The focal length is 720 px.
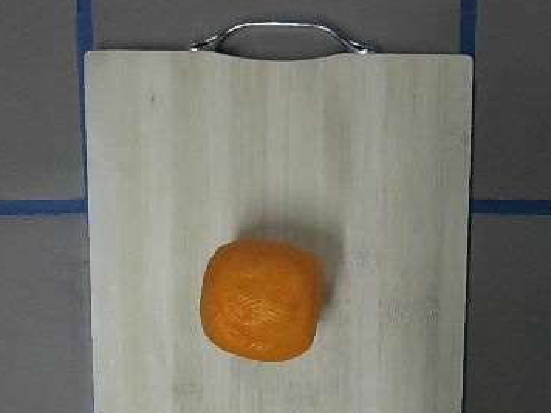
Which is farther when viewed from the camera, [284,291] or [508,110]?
[508,110]

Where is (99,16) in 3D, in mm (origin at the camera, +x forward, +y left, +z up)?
(472, 110, 120)

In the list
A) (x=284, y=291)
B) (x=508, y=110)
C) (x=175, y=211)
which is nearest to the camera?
(x=284, y=291)

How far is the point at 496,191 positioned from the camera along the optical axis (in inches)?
17.55

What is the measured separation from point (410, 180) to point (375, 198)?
0.025 m

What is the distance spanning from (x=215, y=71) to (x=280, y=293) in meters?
0.150

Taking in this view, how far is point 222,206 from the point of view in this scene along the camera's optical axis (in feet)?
1.521

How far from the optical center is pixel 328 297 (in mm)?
459

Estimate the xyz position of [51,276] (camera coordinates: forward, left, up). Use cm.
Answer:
(49.3, 14.7, -4.6)

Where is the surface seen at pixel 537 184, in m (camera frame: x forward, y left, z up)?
(0.442, -0.166, 0.014)

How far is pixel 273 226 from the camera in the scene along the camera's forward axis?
0.460 meters

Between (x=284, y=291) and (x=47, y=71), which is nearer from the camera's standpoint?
(x=284, y=291)

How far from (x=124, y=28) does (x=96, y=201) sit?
0.111 m

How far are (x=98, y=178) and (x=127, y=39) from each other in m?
0.090

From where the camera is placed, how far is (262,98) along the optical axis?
0.454 meters

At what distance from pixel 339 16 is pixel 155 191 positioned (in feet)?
0.526

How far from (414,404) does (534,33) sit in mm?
248

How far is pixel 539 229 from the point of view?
0.444 meters

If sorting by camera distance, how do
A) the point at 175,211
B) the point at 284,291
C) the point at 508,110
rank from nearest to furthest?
the point at 284,291 < the point at 508,110 < the point at 175,211

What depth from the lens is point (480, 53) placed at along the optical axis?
1.441ft

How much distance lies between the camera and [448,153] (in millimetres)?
440

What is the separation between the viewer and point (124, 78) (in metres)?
0.466
